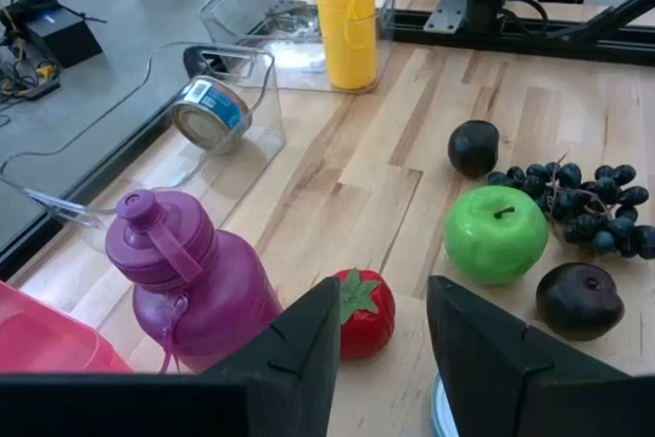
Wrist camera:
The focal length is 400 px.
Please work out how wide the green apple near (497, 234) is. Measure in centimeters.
8.0 cm
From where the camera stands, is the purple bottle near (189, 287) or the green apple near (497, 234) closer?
the purple bottle
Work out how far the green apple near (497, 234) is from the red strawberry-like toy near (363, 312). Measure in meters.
0.116 m
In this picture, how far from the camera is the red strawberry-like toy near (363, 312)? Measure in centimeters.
27.3 cm
